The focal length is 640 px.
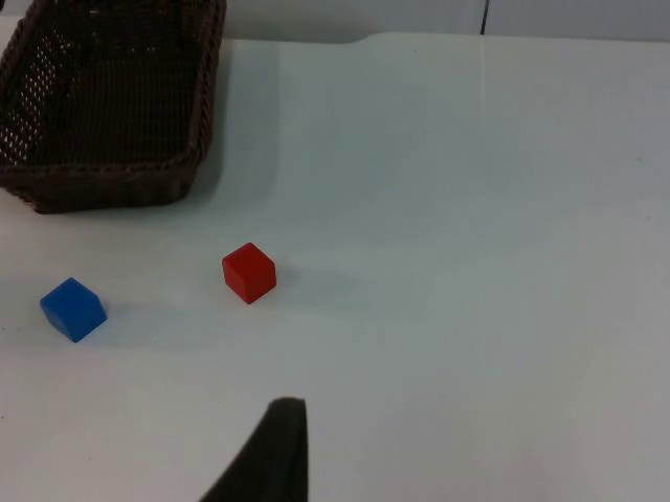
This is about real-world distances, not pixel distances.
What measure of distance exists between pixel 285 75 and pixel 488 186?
0.262 metres

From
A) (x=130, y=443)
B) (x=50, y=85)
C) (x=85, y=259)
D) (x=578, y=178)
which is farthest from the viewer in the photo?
(x=50, y=85)

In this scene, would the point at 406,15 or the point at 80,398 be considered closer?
the point at 80,398

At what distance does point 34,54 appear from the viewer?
2.023ft

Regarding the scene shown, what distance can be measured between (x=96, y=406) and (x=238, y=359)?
3.90 inches

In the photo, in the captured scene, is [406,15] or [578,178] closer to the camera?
[578,178]

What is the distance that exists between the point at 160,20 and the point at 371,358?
18.72 inches

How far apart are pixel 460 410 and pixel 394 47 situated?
1.501ft

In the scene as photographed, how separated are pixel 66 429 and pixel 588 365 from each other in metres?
0.360

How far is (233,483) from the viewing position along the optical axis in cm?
8.4

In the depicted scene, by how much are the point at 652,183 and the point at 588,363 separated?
0.215 metres

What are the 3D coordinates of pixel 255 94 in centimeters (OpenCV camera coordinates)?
(-8.2, -18.3, 67.1)

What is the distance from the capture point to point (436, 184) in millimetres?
579

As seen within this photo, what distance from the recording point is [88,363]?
0.460 m

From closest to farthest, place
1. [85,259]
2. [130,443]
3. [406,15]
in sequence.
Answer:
[130,443]
[85,259]
[406,15]

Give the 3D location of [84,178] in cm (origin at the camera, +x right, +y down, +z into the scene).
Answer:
(-19.4, -7.1, 50.0)

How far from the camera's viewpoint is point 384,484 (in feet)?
1.308

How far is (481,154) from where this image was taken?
0.605 meters

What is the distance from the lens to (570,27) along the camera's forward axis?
736 millimetres

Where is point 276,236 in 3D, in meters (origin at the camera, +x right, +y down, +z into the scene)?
(-0.048, -0.027, 0.539)

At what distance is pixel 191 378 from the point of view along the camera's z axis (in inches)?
17.76

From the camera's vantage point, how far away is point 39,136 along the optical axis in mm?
602

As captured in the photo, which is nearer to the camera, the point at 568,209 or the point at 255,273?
the point at 255,273
